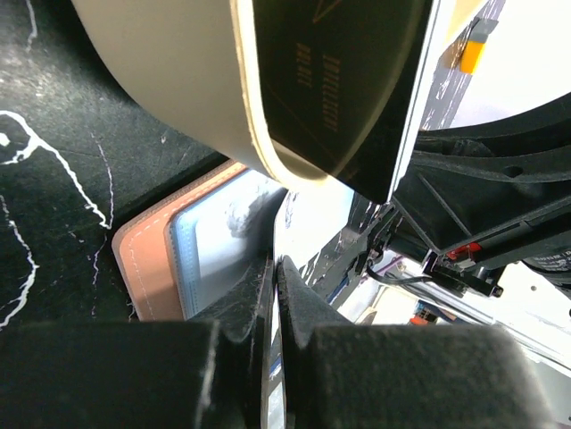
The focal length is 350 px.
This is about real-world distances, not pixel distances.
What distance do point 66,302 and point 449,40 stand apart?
143 millimetres

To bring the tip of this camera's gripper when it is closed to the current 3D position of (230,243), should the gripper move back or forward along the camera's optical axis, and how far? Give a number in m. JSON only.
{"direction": "back", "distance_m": 0.022}

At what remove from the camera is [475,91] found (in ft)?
2.022

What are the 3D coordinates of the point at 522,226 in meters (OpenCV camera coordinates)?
(0.133, 0.005, 0.189)

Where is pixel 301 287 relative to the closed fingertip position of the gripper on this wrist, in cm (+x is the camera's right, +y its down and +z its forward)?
(0.8, 0.2, -4.6)

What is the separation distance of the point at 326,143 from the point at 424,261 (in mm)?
447

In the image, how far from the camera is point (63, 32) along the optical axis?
62mm

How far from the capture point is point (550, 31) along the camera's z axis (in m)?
0.539

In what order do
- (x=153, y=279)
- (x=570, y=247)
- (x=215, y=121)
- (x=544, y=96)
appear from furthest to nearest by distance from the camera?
(x=544, y=96) > (x=570, y=247) > (x=153, y=279) > (x=215, y=121)

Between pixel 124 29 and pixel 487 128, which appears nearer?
pixel 124 29

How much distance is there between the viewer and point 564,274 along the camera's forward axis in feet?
0.708

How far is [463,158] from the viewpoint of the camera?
7.35 inches

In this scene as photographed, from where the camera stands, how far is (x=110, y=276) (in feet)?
0.319

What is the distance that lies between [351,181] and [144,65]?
0.142 ft

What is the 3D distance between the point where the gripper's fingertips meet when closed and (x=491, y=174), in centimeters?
12.2

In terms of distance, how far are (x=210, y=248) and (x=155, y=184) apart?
31 mm

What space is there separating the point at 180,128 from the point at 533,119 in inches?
8.21

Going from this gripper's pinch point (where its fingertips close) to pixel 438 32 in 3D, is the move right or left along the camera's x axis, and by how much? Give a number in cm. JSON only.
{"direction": "right", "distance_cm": 2.2}

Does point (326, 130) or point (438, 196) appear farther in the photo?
point (438, 196)

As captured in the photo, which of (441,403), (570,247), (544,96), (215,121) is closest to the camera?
(441,403)

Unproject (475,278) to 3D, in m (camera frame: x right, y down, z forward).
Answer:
(0.242, 0.075, 0.426)

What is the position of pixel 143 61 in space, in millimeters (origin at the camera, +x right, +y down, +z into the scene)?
(-20, -23, 51)

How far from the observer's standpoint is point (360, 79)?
0.174 ft

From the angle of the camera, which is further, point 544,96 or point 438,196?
point 544,96

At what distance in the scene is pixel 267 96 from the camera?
0.245 feet

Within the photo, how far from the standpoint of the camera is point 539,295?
0.410m

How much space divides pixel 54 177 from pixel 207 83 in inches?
1.85
